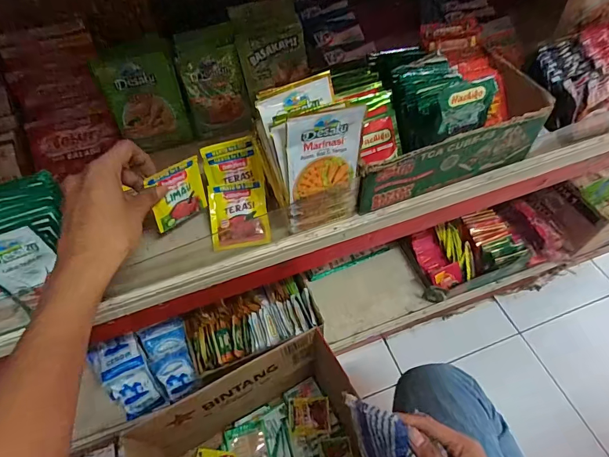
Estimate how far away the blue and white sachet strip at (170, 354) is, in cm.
76.2
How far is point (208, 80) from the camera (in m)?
0.560
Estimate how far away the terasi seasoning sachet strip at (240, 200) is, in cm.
47.0
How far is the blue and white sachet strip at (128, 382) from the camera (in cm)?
74.6
